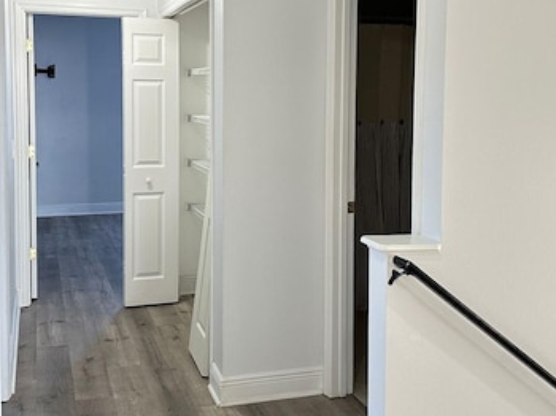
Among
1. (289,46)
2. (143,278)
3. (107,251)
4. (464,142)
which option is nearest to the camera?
(464,142)

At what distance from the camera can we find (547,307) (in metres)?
2.69

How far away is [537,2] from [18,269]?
352 cm

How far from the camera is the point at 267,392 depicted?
137 inches

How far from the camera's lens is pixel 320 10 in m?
3.29

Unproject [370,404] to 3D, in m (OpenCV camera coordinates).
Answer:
(0.33, 0.70, 2.67)

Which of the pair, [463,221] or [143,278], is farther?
[143,278]

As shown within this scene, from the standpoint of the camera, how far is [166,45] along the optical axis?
473 cm

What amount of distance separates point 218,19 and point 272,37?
0.27m

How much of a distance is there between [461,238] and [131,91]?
284cm

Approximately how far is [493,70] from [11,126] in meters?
2.80

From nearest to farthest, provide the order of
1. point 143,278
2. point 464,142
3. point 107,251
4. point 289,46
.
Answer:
1. point 464,142
2. point 289,46
3. point 143,278
4. point 107,251

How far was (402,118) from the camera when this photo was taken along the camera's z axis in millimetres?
5153

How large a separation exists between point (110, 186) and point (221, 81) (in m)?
5.72

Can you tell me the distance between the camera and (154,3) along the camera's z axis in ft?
16.2

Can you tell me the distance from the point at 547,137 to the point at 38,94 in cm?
681

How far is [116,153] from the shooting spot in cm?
862

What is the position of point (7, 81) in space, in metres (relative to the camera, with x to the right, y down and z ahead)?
(-1.45, -0.68, 3.77)

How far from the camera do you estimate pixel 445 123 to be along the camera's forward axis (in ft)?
8.05

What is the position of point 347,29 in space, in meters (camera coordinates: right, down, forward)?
(0.32, -0.83, 3.30)

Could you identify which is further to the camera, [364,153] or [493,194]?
[364,153]

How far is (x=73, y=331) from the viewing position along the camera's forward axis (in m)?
4.41

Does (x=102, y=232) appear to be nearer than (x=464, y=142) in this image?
No
